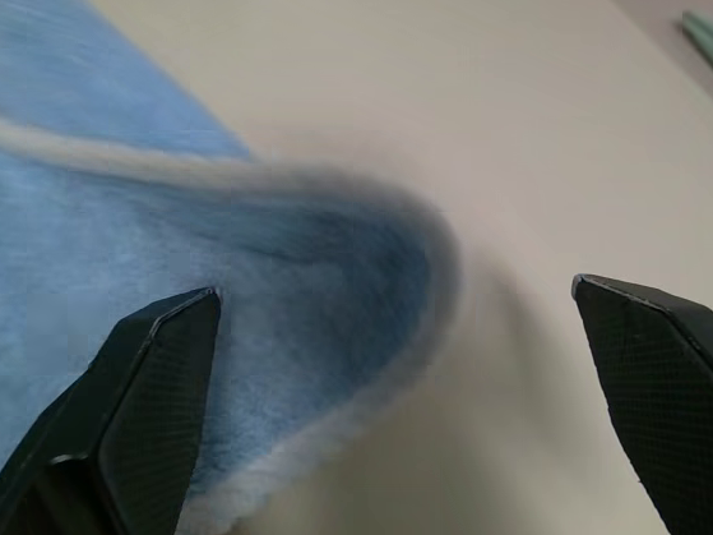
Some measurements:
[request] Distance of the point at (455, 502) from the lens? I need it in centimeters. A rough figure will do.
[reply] 11cm
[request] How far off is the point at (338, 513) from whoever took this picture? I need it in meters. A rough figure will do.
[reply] 0.10m
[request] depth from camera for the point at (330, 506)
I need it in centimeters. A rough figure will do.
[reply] 10cm
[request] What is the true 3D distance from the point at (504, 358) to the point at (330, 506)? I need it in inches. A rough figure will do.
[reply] 2in
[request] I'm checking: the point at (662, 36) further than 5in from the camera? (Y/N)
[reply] Y
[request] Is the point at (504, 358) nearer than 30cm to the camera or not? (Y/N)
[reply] Y
